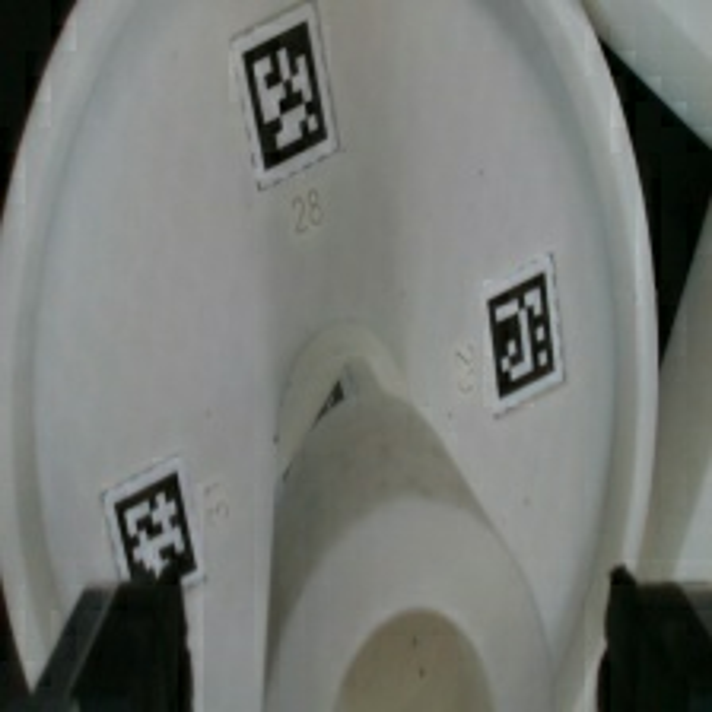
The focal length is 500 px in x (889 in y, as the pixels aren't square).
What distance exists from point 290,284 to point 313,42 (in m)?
0.041

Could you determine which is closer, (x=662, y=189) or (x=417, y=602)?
(x=417, y=602)

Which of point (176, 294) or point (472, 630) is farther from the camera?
point (176, 294)

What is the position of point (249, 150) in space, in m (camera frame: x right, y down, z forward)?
(-0.034, -0.034, 0.151)

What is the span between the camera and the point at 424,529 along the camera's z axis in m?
0.068

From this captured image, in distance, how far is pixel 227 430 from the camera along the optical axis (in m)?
0.159

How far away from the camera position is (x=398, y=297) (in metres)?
0.162

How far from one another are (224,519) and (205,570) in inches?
0.45

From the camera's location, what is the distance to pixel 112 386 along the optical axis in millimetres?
153

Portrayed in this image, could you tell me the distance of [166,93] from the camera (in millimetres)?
146

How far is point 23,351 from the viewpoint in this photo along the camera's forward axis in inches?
5.67

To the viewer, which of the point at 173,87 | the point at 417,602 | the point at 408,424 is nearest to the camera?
the point at 417,602

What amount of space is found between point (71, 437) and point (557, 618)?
166 millimetres

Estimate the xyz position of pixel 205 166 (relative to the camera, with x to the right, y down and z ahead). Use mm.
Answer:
(-46, -31, 150)

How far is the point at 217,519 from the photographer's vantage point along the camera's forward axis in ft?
0.531

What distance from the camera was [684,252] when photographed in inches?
6.93

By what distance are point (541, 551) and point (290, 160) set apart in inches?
4.52
